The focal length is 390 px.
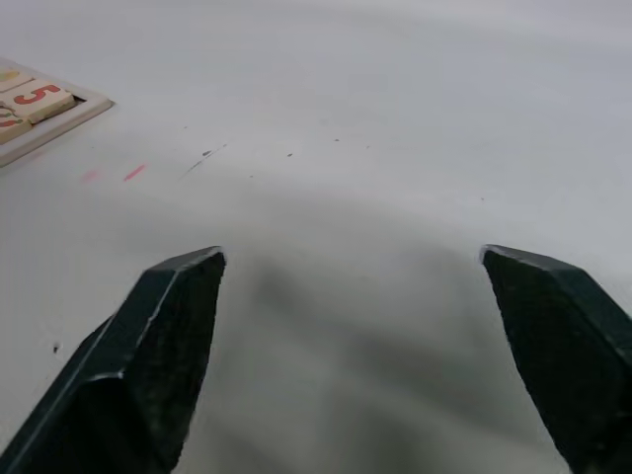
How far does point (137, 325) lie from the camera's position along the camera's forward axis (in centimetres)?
6.1

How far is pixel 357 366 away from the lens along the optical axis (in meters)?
0.104

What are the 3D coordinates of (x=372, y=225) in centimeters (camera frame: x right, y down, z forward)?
(2.1, -0.3, 13.9)

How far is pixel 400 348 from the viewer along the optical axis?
0.106m

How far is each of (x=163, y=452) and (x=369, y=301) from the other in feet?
0.228

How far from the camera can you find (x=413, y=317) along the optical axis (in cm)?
11.2

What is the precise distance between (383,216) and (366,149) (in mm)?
43

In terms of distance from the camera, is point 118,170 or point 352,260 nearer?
point 352,260

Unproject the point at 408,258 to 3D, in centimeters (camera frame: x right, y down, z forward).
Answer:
(3.1, 0.8, 12.7)

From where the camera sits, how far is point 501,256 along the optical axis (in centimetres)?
9.0

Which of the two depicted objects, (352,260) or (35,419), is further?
(352,260)

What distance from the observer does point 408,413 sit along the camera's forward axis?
0.094m

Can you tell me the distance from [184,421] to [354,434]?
42mm

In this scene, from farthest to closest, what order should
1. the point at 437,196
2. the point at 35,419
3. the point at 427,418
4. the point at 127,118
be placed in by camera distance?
1. the point at 127,118
2. the point at 437,196
3. the point at 427,418
4. the point at 35,419

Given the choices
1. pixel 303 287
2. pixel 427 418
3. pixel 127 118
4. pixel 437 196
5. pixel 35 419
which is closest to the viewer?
pixel 35 419

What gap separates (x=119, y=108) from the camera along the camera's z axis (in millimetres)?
202

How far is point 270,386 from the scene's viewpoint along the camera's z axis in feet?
0.324

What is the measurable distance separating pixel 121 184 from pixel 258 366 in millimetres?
105

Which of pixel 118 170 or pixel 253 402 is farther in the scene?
pixel 118 170

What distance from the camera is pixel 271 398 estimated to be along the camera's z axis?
0.317 ft

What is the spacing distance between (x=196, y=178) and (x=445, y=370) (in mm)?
121

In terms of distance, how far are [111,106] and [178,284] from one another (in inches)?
6.95

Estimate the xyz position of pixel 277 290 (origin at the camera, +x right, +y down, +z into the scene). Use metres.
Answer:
(-0.012, 0.017, 0.120)
